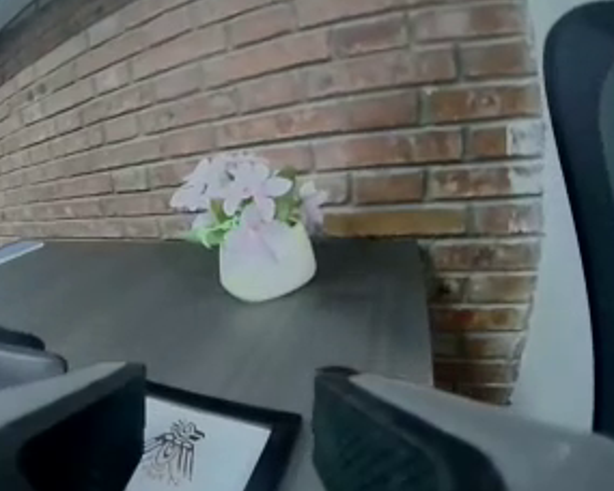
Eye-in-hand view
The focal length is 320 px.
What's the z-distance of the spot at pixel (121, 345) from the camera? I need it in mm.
321 millimeters.
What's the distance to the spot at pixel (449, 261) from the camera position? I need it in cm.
54.4 centimeters.
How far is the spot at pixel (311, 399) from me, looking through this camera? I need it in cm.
25.0 centimeters.
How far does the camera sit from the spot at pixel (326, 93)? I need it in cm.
49.3 centimeters.
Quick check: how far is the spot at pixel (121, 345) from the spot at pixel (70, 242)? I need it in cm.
63.6 centimeters.
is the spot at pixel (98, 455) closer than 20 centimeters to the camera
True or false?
True.
